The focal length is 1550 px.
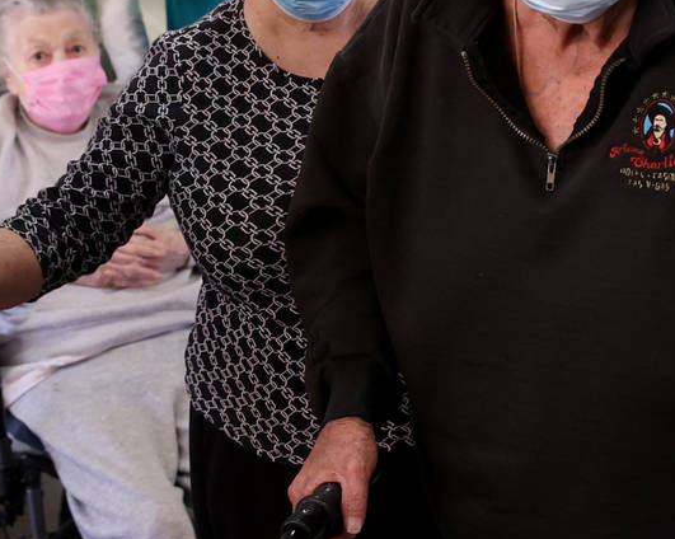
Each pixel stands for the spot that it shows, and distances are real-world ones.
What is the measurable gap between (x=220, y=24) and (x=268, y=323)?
1.08 ft

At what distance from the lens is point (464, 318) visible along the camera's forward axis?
4.26 ft

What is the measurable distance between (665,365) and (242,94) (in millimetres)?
604

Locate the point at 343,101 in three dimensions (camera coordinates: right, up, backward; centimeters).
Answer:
(1, 15, -142)

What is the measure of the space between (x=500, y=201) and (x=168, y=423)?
3.97ft

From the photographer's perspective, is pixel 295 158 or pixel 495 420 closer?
pixel 495 420

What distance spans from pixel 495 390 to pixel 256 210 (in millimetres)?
397

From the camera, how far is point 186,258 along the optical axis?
2543mm

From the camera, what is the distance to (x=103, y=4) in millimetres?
3164

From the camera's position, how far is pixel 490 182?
4.16ft

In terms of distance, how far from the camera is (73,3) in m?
2.65

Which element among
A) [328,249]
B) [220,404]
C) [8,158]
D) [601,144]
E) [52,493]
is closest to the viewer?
[601,144]

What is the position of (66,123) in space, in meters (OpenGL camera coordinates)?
(-0.46, 0.25, -2.61)

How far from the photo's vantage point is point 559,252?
1233mm

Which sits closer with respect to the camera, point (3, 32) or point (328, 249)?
point (328, 249)

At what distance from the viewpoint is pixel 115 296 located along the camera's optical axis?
250 cm

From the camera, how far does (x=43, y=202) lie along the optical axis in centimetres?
169

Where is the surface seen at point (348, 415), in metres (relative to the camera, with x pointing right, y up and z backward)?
(0.01, -0.13, -1.41)

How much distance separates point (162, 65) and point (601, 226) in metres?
0.63

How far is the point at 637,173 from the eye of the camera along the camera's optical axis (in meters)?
1.20

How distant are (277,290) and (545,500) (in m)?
0.43

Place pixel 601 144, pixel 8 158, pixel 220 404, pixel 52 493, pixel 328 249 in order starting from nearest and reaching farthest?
pixel 601 144 < pixel 328 249 < pixel 220 404 < pixel 8 158 < pixel 52 493

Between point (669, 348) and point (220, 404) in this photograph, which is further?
point (220, 404)
